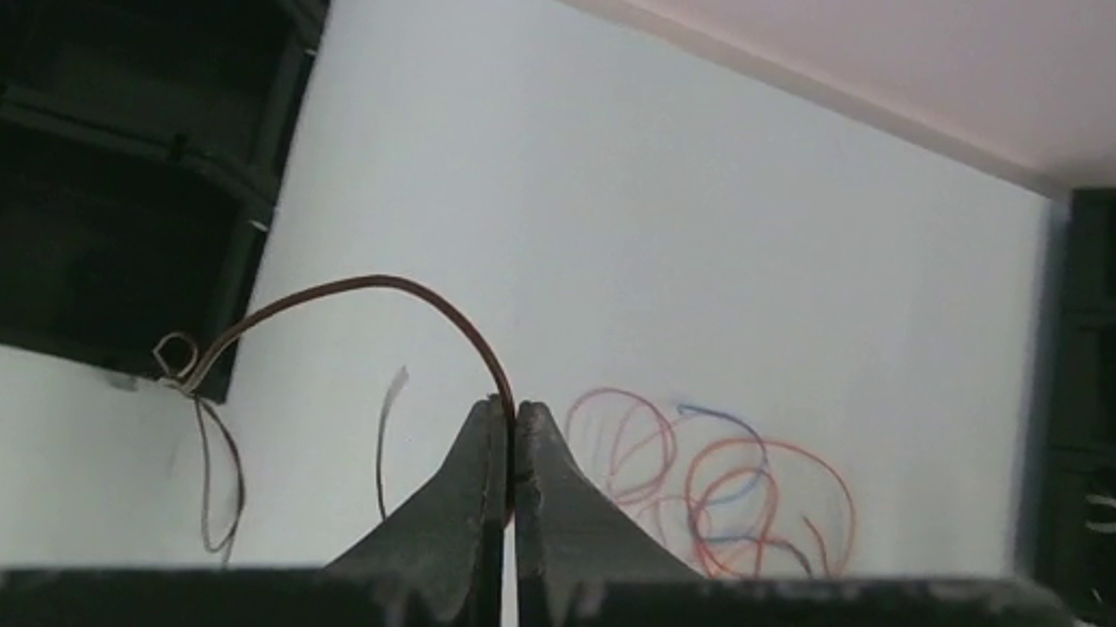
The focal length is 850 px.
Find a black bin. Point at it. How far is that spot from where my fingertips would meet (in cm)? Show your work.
Where the fingertips would meet: at (511, 410), depth ~ 14.9 cm
Black bin: at (35, 232), depth ~ 49.1 cm
Ahead = object depth - fingertip depth = 49.1 - 14.9 = 34.2 cm
Right of the fingertips ~ -28.3 cm
Down from the fingertips ~ -6.3 cm
Distance = sqrt(ahead**2 + right**2 + down**2) = sqrt(34.2**2 + (-28.3)**2 + (-6.3)**2) = 44.8 cm
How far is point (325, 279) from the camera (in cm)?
54.2
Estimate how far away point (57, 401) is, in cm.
47.7
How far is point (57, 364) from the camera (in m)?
0.482
